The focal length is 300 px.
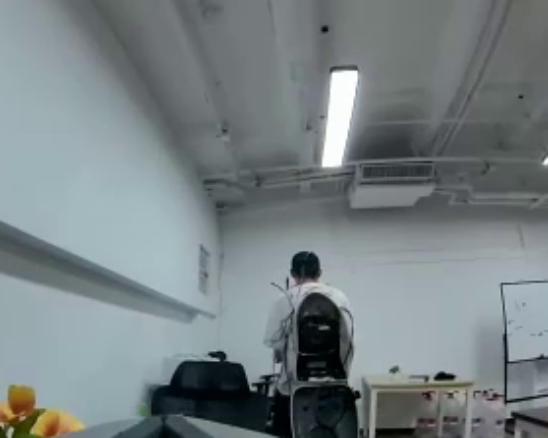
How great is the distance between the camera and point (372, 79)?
9.799 feet

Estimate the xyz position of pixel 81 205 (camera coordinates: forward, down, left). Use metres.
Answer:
(1.267, -0.100, 0.931)

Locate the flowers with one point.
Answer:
(16, 417)

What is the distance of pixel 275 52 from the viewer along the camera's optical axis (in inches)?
97.87

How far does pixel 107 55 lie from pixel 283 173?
2.584 meters

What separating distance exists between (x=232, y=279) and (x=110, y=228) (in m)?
2.696

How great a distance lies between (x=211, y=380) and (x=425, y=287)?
3.506 m

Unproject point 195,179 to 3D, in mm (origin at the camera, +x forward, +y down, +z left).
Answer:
(3378, -470, 876)

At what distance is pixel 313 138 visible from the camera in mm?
3304

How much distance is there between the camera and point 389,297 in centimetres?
386.7

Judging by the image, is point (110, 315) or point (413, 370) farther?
point (413, 370)

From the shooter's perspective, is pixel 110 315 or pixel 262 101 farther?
pixel 262 101

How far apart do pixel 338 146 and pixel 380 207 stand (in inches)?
65.49

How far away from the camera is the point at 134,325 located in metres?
1.881

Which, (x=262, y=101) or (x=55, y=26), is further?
(x=262, y=101)

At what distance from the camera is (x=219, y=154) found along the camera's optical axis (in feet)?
10.926

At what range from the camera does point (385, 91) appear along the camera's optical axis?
314.0 cm

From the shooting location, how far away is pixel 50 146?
1.077 metres
